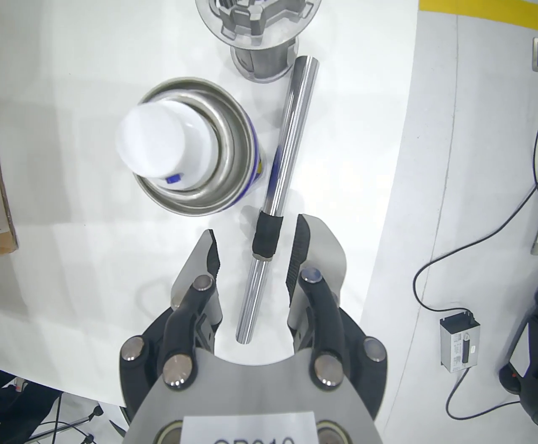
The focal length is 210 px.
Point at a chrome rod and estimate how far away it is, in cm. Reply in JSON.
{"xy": [286, 138], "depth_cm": 13.6}
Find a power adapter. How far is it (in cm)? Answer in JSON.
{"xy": [458, 344], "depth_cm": 72.7}
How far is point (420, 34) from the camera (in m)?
0.556
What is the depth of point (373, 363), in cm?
6.4
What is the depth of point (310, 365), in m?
0.062
